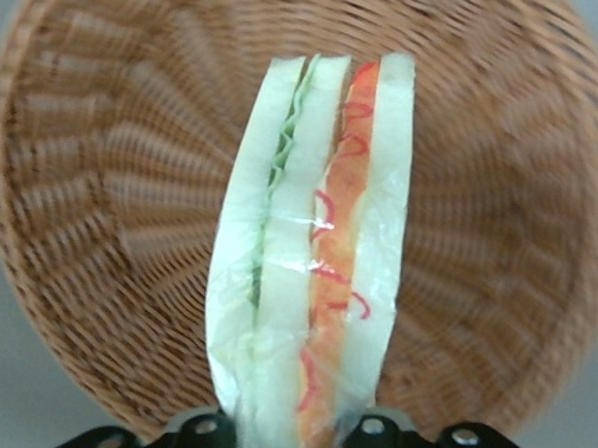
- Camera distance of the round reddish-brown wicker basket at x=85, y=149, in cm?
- 29.0 cm
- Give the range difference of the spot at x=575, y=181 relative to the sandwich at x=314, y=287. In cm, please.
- 9.1 cm
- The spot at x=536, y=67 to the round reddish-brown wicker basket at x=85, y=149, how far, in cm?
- 22.4 cm
